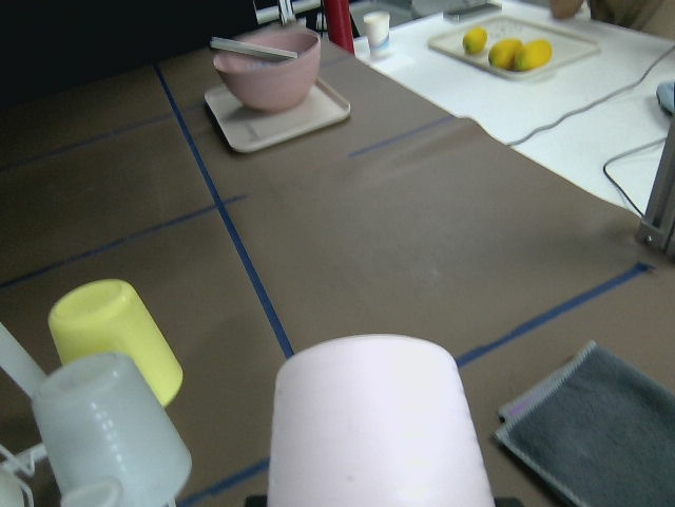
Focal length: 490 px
Query: Depth-wise, pixel (14,248) or pixel (642,71): which comes first?
Result: pixel (14,248)
Query: quick check: pixel (378,76) or pixel (428,435) closer to cam?
Result: pixel (428,435)
Query: Farther one, pixel (284,138) or pixel (142,476)?
Result: pixel (284,138)
Query: what depth is pixel (141,490) at
Use inches. Round it.
Result: 11 inches
Query: how far pixel (428,435) from pixel (284,138)
Use inches. Round it.
Result: 29 inches
